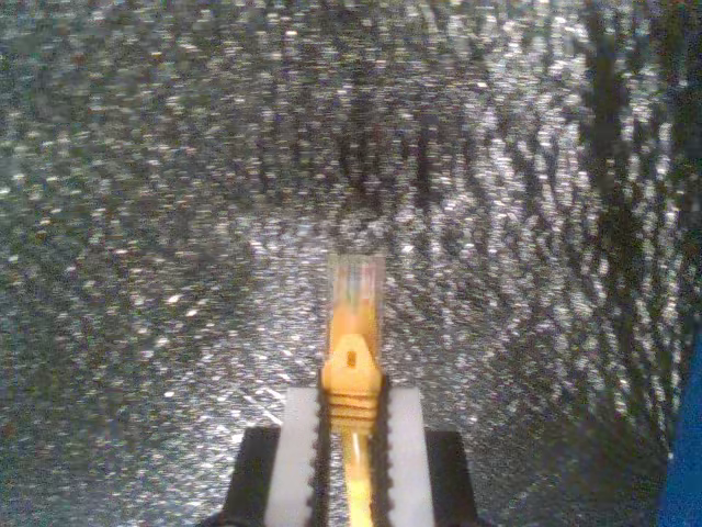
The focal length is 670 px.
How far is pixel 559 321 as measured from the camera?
0.294 meters

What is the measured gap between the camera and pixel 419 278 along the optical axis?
0.281 meters

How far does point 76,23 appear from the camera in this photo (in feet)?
0.772

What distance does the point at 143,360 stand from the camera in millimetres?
280

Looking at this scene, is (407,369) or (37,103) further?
(407,369)

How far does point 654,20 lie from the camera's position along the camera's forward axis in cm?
25.5

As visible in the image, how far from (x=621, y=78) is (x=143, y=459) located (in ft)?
0.832

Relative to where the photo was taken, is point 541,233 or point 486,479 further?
point 486,479

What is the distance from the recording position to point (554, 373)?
0.303 meters

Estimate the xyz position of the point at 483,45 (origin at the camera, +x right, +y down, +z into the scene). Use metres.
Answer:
(0.046, -0.081, 0.251)

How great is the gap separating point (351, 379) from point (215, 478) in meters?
0.194

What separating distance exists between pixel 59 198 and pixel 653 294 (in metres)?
0.248

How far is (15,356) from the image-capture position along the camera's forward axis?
27.3 cm

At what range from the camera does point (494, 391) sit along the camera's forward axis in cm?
30.2

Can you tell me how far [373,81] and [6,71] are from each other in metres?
0.131

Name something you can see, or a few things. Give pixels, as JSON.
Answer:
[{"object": "clear plug", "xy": [355, 287]}]

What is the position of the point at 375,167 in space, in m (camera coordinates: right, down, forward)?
(0.007, -0.037, 0.263)
